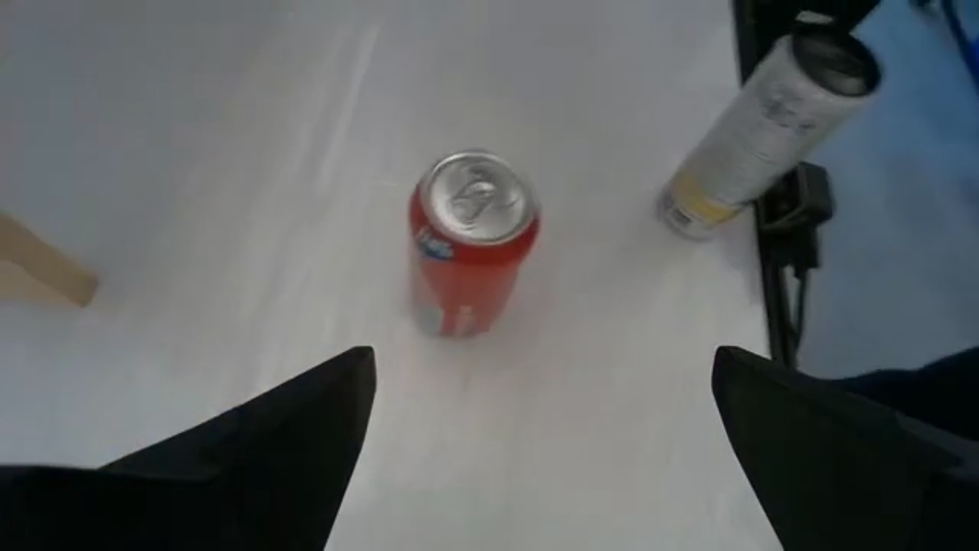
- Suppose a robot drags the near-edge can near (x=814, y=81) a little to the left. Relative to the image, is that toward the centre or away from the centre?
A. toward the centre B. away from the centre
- A
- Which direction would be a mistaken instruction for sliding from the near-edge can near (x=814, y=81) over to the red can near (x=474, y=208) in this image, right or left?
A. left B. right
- B
